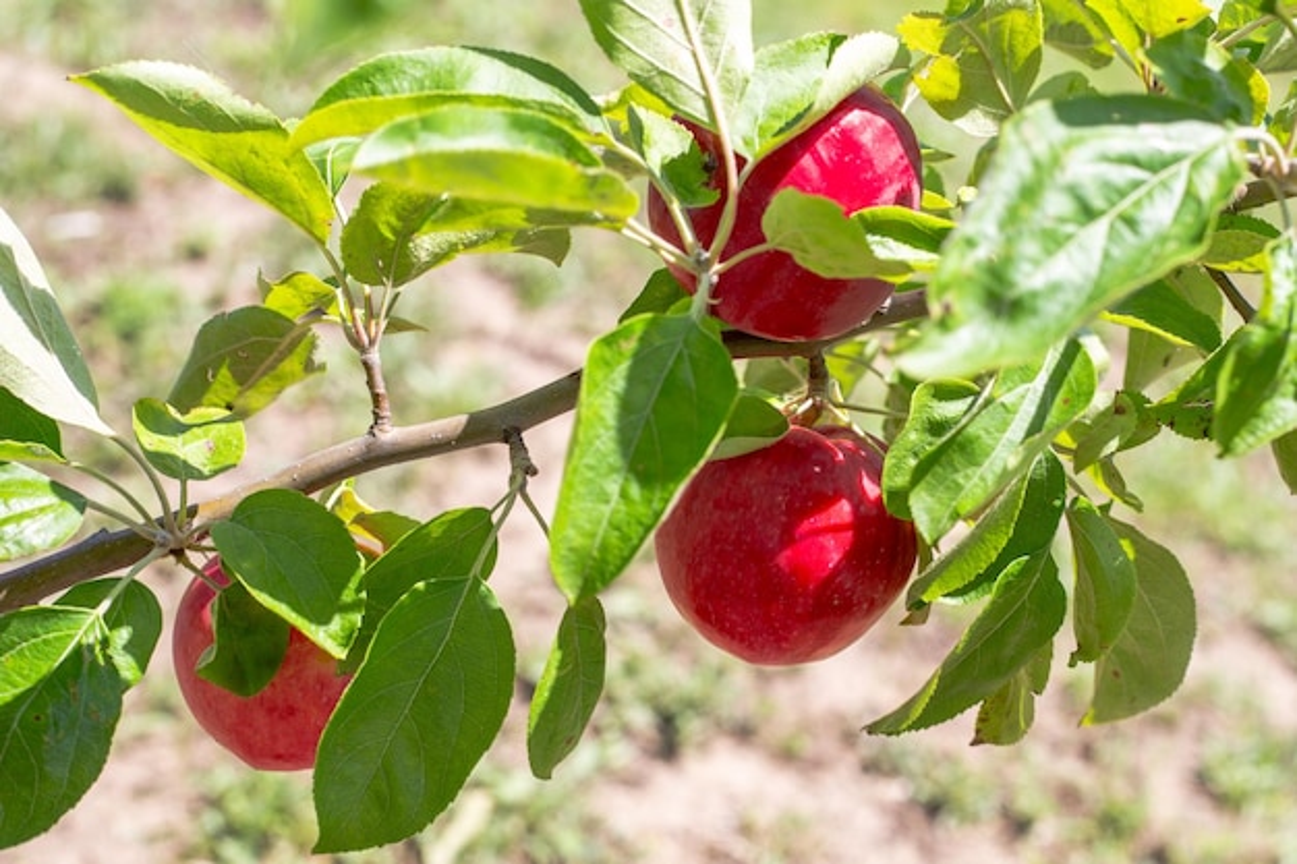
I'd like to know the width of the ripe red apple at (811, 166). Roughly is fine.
Roughly 3 in.
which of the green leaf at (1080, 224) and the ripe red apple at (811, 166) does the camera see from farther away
The ripe red apple is the more distant one.
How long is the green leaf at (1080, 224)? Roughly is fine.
Approximately 3 in.
